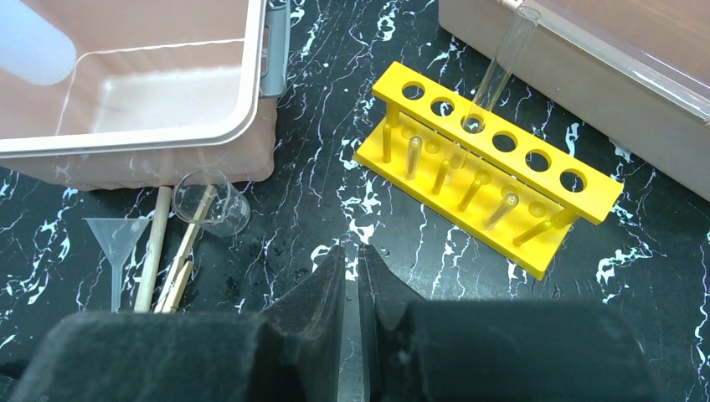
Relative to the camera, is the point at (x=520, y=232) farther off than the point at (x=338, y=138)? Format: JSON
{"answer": false}

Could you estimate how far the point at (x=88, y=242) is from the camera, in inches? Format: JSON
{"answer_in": 16.3}

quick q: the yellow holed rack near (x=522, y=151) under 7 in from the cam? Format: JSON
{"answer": false}

